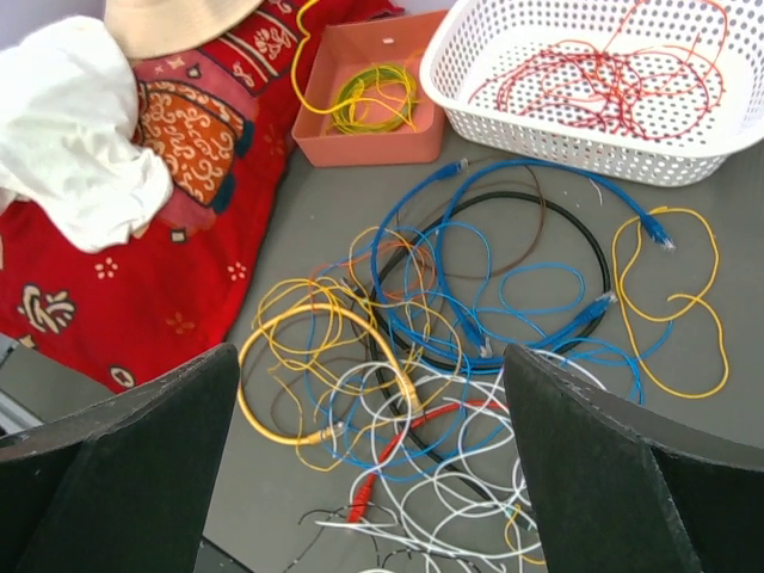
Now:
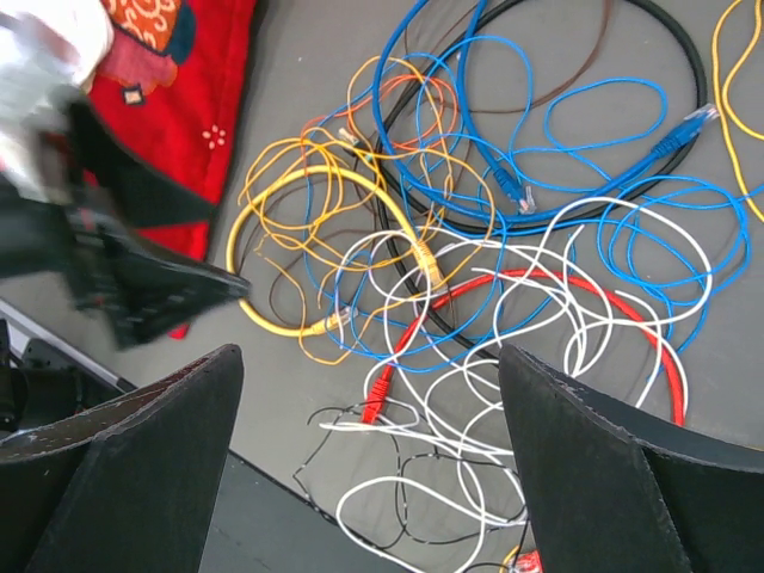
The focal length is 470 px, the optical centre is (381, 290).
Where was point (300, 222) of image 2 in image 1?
[303, 348]
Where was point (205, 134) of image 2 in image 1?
[230, 268]
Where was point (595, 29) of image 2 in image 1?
[534, 227]
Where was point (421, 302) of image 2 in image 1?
[402, 422]
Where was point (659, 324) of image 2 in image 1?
hidden
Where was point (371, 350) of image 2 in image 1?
[359, 460]
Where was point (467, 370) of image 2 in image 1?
[436, 481]
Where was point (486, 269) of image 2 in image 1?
[454, 398]
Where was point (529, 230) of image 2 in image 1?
[487, 371]
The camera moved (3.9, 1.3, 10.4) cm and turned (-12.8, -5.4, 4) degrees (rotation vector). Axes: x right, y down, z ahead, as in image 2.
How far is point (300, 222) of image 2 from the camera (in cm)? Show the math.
Match in image 1: (303, 348)
Lens distortion: small
Corrected for the turn = (303, 348) rotated by (12.8, 5.4, -4) degrees = (349, 246)
Parallax in x = 349 − 300 = 49 px
Pixels from centre = 349 − 381 = -32 px
Depth = (focal length × move right − pixels from centre × move ahead) ÷ parallax = (470 × 3.9 − (-32) × 10.4) ÷ 49 = (1833 − (-332.8)) ÷ 49 = 2165.8 ÷ 49 = 44.2 cm
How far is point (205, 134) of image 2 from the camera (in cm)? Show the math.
Match in image 1: (230, 268)
Lens distortion: small
Corrected for the turn = (230, 268) rotated by (12.8, 5.4, -4) degrees = (269, 171)
Parallax in x = 269 − 205 = 64 px
Pixels from centre = 269 − 381 = -112 px
Depth = (focal length × move right − pixels from centre × move ahead) ÷ parallax = (470 × 3.9 − (-112) × 10.4) ÷ 64 = (1833 − (-1164.8)) ÷ 64 = 2997.8 ÷ 64 = 46.8 cm
